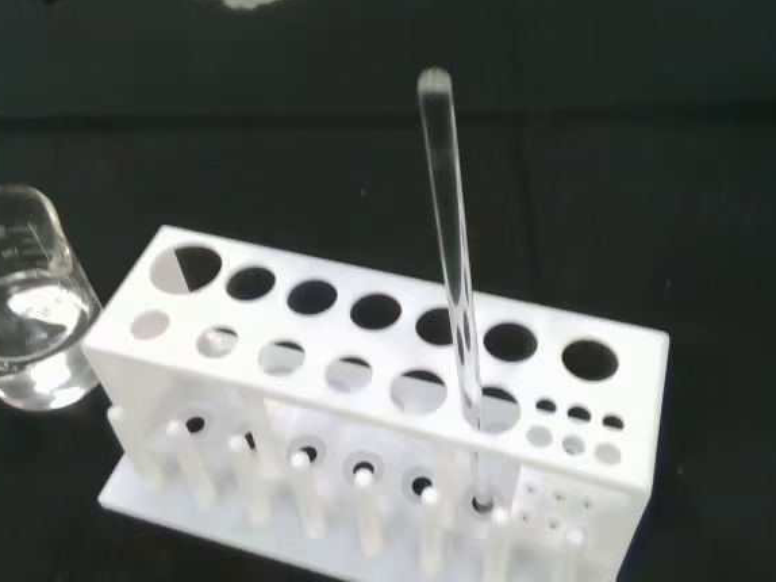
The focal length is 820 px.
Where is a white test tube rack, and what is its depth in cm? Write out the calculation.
Pixel: (226, 345)
Edge pixels: (95, 369), (651, 486)
Span in the image = sqrt((651 - 95)^2 + (486 - 369)^2) = 568 px
True span: about 22.7 cm
Depth = focal length * true span / span in the image = 820 * 22.7 / 568 = 32.8 cm
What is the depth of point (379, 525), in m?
0.35
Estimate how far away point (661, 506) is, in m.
0.37
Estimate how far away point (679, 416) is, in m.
0.41
